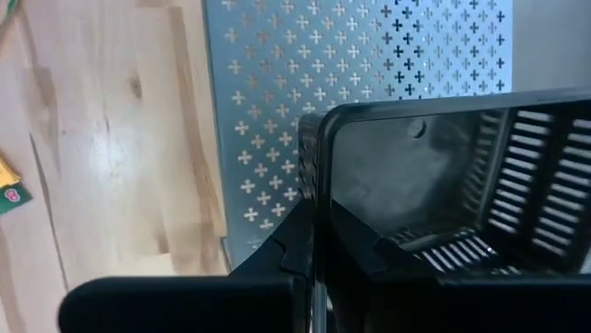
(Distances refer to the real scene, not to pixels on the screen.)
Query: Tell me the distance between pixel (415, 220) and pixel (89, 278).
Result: 27.8 centimetres.
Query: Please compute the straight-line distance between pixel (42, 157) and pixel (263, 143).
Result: 20.7 centimetres.
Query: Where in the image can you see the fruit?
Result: I can't tell, because I don't see any fruit.
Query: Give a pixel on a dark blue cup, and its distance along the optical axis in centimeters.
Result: I can't spot any dark blue cup.
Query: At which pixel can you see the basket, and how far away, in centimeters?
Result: (443, 185), 17.1 centimetres
